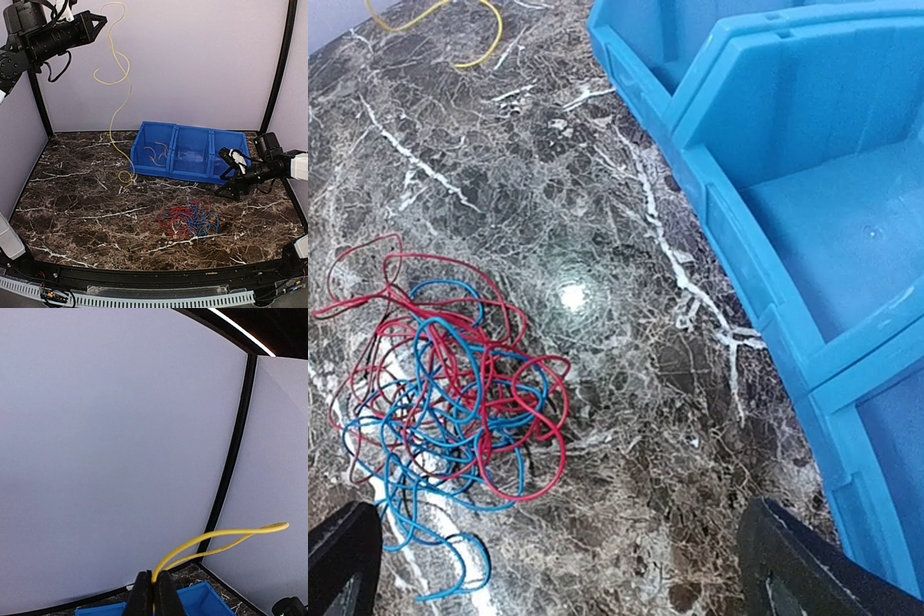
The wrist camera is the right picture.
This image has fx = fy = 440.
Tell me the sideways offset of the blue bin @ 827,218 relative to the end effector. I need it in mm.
171 millimeters right.
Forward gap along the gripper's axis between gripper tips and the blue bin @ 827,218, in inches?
Roughly 7.1 inches.
